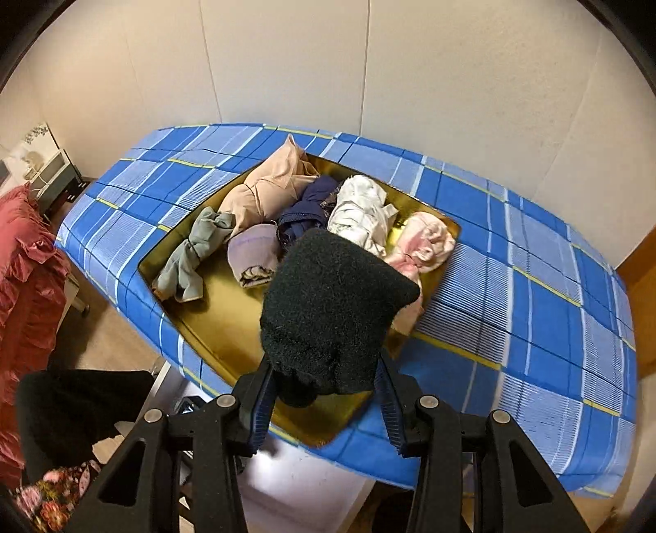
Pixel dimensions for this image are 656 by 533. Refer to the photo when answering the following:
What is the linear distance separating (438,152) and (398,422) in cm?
48.4

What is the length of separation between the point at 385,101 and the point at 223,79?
1.272 feet

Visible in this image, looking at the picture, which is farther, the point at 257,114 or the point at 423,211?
the point at 257,114

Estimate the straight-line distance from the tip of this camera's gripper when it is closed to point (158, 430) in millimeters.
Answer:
90

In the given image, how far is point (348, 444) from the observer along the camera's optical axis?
204 mm

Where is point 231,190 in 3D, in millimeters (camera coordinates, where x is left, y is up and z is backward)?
(123, 125, -296)

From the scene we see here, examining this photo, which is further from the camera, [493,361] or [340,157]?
[340,157]

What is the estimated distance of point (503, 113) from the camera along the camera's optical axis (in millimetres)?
272

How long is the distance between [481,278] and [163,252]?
38.9 centimetres

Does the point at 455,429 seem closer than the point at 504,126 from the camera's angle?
Yes

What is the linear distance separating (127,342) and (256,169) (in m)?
0.750

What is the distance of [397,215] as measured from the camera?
298 mm

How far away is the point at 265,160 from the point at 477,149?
14.65 inches

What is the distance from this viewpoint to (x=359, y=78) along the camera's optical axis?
1.120 ft

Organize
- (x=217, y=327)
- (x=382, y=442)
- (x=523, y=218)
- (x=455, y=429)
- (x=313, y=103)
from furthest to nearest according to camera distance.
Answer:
(x=313, y=103)
(x=523, y=218)
(x=217, y=327)
(x=382, y=442)
(x=455, y=429)

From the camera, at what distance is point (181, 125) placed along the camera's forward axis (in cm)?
56.7

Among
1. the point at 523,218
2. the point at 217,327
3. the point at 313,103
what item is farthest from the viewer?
the point at 313,103

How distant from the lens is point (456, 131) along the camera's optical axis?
1.146 ft

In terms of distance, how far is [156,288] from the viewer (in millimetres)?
230

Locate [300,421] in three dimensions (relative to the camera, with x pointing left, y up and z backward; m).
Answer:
(0.023, -0.122, -0.208)

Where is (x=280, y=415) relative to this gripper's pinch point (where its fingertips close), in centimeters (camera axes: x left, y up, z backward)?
(4.3, -8.1, -8.0)

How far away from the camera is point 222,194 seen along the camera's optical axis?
29.0 centimetres

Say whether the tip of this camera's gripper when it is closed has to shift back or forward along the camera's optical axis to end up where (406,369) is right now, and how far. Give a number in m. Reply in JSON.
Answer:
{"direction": "forward", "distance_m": 0.097}

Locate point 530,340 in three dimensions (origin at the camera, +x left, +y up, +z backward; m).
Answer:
(-0.253, -0.066, -0.231)

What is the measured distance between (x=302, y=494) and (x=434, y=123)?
72.4 centimetres

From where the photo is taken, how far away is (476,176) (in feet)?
1.264

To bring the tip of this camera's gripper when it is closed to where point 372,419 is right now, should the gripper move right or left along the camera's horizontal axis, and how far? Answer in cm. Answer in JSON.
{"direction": "right", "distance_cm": 4.2}
